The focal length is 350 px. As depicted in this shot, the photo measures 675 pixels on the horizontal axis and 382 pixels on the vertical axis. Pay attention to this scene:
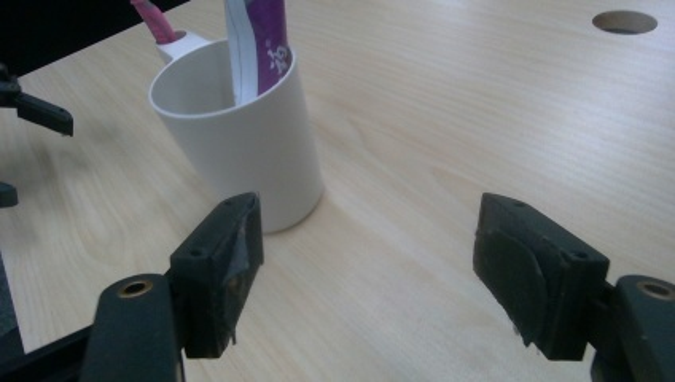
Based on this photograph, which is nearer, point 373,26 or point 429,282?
point 429,282

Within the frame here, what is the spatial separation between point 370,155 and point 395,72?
11.3 centimetres

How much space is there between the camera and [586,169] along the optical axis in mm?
219

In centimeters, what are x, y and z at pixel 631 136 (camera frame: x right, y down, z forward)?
(19.9, -3.7, 23.2)

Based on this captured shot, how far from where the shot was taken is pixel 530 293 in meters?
0.076

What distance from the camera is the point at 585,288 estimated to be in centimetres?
6.7

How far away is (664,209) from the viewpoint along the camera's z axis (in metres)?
0.193

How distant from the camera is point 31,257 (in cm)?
24.4

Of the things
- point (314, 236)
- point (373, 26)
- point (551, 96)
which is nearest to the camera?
point (314, 236)

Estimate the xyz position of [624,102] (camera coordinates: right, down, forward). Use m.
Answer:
(0.213, -0.065, 0.254)

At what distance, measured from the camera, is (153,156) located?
29.8cm

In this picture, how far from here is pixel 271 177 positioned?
0.185 metres

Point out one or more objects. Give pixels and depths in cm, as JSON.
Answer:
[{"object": "cup", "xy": [239, 144], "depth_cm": 16.1}, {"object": "tube", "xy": [260, 48], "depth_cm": 17.4}, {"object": "toothbrush", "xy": [158, 23], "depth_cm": 20.1}]

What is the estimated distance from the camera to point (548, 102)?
26.6cm

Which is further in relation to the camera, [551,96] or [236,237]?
[551,96]

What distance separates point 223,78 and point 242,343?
15.2 cm

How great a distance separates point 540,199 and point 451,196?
0.052 metres

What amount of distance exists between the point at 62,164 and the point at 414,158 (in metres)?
0.312
